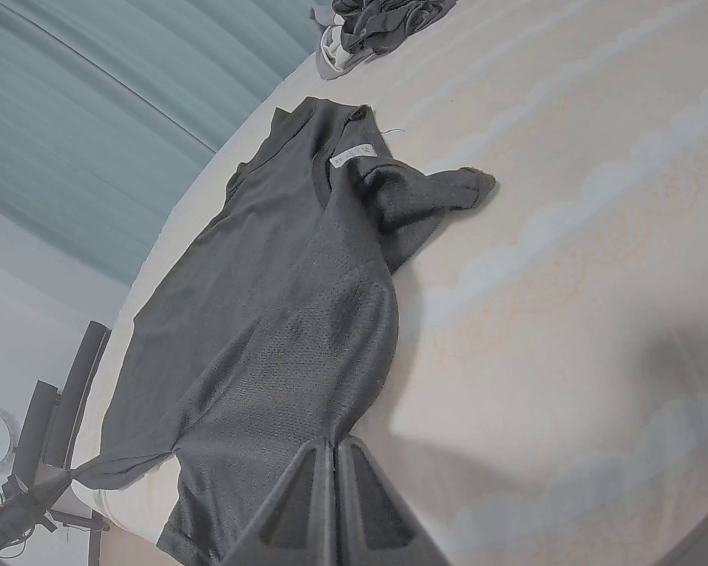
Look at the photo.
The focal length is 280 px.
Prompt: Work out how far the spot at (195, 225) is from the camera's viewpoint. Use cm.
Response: ~55.1 cm.

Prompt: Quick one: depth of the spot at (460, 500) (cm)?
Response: ~6.9 cm.

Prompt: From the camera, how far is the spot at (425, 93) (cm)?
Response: ~20.1 cm.

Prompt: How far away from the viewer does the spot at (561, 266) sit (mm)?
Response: ~84 mm.

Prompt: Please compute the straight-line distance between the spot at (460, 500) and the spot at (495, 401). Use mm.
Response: ~32 mm.

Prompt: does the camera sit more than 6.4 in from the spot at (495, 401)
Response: No.

